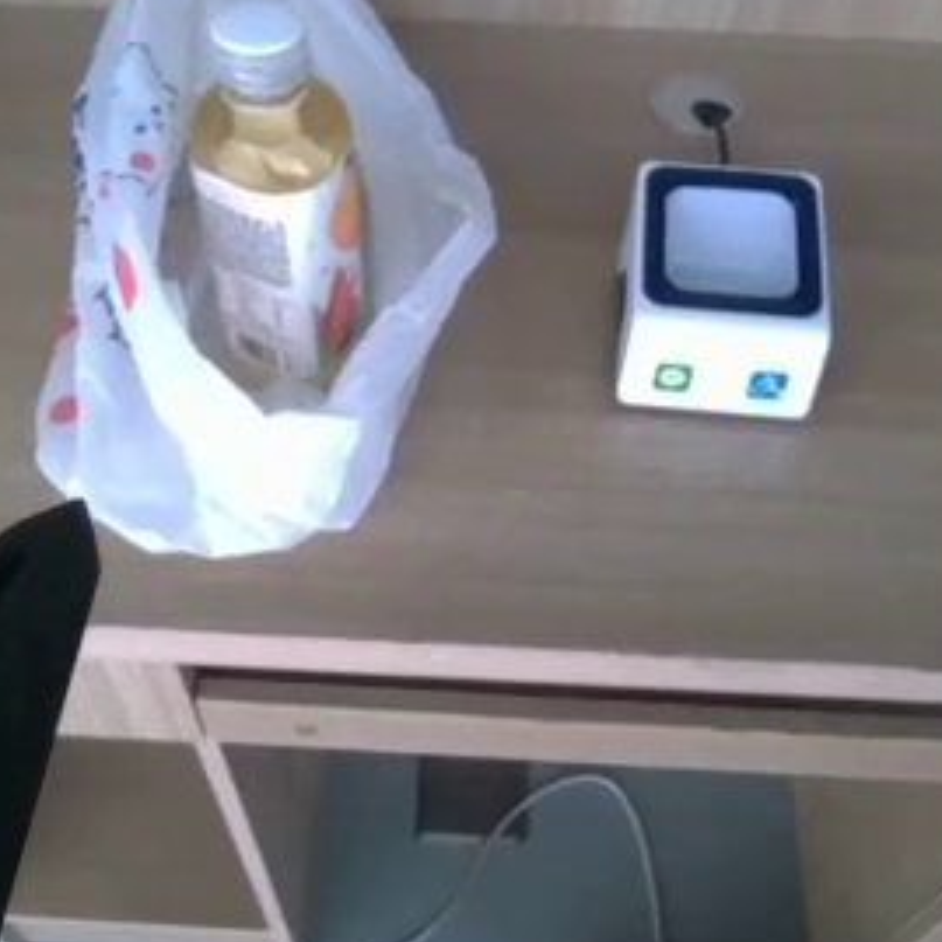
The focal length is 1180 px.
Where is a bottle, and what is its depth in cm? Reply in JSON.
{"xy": [271, 124], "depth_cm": 47.3}
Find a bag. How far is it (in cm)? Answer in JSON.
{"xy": [208, 474], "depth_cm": 48.1}
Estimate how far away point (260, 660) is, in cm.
52.9
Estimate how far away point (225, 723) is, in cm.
62.8
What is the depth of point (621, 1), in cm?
75.0
